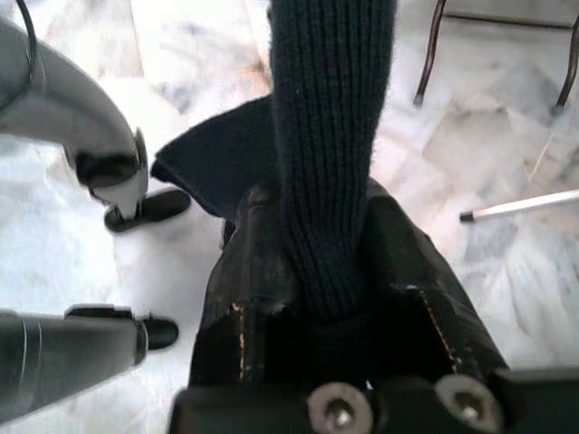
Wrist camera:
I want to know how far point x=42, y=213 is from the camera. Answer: About 31.0 inches
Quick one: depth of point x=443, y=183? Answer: About 37.5 inches
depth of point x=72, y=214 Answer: About 31.2 inches
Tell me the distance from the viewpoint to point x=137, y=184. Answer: About 21.3 inches
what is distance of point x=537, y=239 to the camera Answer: About 37.5 inches
